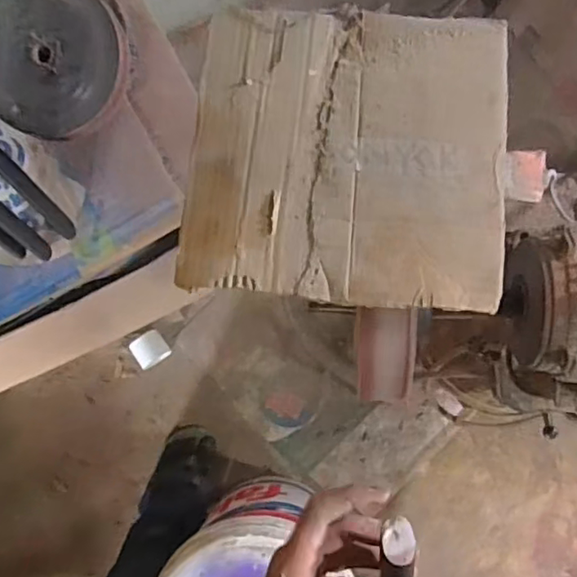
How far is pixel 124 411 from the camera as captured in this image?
1096 mm

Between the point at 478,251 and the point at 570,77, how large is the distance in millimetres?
910

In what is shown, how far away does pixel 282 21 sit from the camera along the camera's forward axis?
428mm

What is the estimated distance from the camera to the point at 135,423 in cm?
109.5

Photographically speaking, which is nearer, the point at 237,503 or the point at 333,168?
the point at 333,168

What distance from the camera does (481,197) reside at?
15.14 inches

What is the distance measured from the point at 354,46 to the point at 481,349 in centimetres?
41.1

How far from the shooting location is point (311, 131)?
1.330ft

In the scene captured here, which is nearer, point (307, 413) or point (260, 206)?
point (260, 206)

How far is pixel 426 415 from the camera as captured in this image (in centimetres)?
112.1

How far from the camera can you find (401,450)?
3.646 feet

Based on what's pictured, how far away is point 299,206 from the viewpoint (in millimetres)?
392

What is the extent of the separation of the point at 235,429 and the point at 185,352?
7.13 inches

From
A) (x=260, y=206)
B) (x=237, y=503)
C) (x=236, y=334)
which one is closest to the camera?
(x=260, y=206)

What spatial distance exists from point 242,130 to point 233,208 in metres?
0.058

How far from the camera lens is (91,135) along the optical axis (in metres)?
0.790

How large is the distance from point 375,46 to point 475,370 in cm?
44.9

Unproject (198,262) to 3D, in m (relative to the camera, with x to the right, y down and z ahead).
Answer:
(-0.060, -0.016, 0.394)

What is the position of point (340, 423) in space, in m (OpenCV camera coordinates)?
(0.106, 0.276, 1.131)

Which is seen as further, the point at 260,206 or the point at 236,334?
the point at 236,334

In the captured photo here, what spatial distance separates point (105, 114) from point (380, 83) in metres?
0.492

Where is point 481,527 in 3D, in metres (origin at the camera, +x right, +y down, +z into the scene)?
(0.383, 0.477, 1.095)

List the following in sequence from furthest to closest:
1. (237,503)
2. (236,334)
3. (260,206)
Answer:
(236,334) > (237,503) > (260,206)
